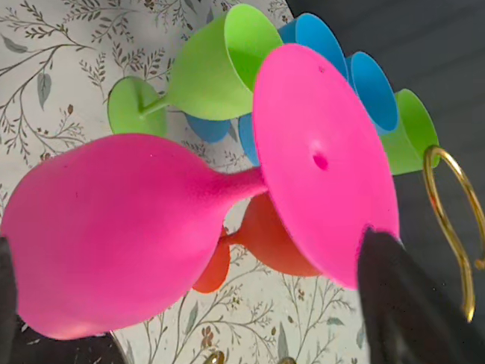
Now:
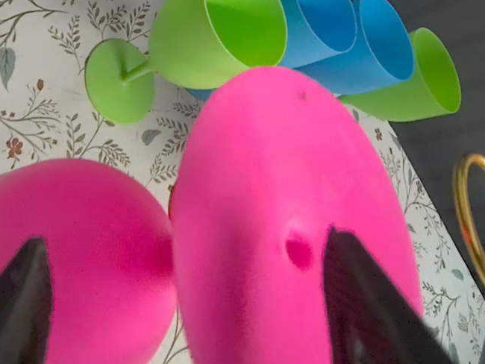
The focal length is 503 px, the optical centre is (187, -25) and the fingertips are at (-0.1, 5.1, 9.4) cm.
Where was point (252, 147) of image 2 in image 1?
[284, 98]
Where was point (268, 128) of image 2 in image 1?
[295, 88]
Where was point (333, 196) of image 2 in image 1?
[336, 129]
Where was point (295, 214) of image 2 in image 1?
[317, 139]
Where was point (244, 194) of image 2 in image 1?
[278, 130]
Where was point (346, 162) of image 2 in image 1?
[345, 113]
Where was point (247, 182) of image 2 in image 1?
[281, 121]
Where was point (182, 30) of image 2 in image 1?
[202, 62]
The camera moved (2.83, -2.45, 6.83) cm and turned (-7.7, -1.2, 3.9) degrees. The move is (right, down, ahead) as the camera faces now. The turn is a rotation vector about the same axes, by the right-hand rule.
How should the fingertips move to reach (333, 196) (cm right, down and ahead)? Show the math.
Same point in image 1: (336, 129)
Lens distortion: small
Corrected for the turn = (336, 129) rotated by (7.7, 1.2, -3.9) degrees = (351, 48)
Shift in y = 48 - 196 = -148 px
Pixels from centre = 48 - (-25) = 73 px
Depth = (focal length * move down - pixels from centre * move ahead) / shift = (503 * (-2.45) - 73 * 6.83) / (-148) = (-1232.35 - 498.59) / (-148) = -1730.94 / (-148) = 11.7 cm
Right of the camera ~ 3.4 cm
Down from the camera ~ 4.8 cm
From the fingertips = (right, down, depth) - fingertips = (3.4, 4.8, 11.7) - (-0.1, 5.1, 9.4) = (3.5, -0.3, 2.3) cm
Between the fingers? no
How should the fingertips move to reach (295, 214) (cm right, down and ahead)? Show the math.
Same point in image 1: (317, 139)
Lens distortion: small
Corrected for the turn = (317, 139) rotated by (7.7, 1.2, -3.9) degrees = (332, 59)
Shift in y = 59 - 214 = -155 px
Pixels from centre = 59 - (-25) = 84 px
Depth = (focal length * move down - pixels from centre * move ahead) / shift = (503 * (-2.45) - 84 * 6.83) / (-155) = (-1232.35 - 573.72) / (-155) = -1806.07 / (-155) = 11.7 cm
Right of the camera ~ 2.5 cm
Down from the camera ~ 5.2 cm
From the fingertips = (right, down, depth) - fingertips = (2.5, 5.2, 11.7) - (-0.1, 5.1, 9.4) = (2.6, 0.1, 2.3) cm
Between the fingers? no
